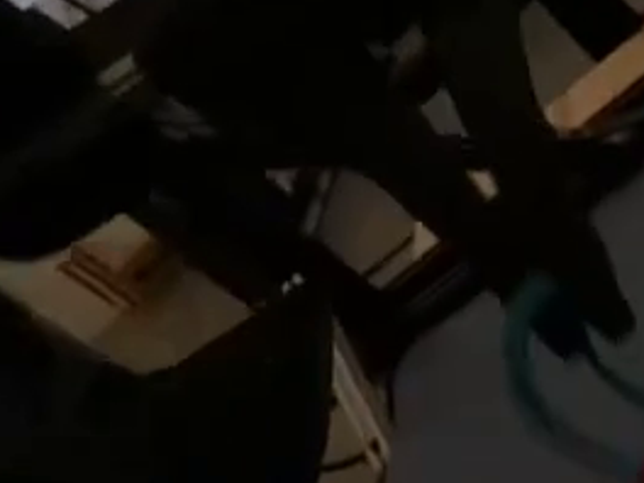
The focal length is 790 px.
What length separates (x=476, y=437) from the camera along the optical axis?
1.555 ft

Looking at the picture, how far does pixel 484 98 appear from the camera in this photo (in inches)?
4.87

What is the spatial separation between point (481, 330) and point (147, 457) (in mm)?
494

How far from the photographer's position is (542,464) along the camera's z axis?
41.5cm

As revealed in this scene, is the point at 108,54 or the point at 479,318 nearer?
the point at 108,54

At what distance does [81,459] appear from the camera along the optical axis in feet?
0.21

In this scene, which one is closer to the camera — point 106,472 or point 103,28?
point 106,472

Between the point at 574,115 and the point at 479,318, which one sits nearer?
the point at 479,318

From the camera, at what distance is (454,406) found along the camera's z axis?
515 mm

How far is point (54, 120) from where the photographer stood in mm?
161

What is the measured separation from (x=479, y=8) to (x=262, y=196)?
18.05 inches

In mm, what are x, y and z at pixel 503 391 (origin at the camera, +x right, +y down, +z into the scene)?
(112, 91, 482)

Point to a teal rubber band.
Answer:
[540, 345]

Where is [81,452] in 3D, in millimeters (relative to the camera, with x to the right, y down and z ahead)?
(-18, 16, 66)

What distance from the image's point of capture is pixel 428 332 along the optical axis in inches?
23.69

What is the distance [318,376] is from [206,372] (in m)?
0.02

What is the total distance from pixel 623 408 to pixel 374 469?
7.95 inches

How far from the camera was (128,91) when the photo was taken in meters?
0.16
